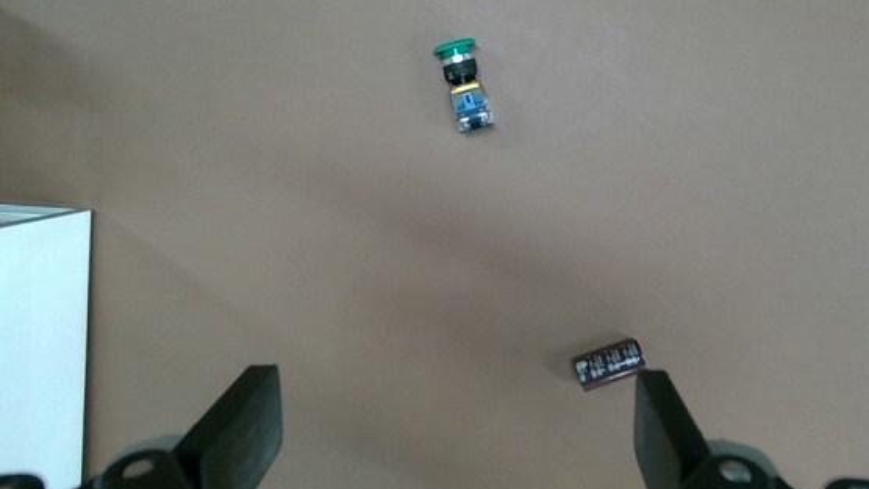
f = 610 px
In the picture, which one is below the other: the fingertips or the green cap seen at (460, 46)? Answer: The fingertips.
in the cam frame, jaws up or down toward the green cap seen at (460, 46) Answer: Up.
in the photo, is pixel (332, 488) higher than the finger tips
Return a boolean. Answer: False.
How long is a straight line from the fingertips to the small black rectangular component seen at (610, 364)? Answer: 41.3 cm.
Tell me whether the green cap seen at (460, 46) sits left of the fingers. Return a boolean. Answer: True
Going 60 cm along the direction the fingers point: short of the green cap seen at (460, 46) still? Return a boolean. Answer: False
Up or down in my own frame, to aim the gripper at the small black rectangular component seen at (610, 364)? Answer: Down.
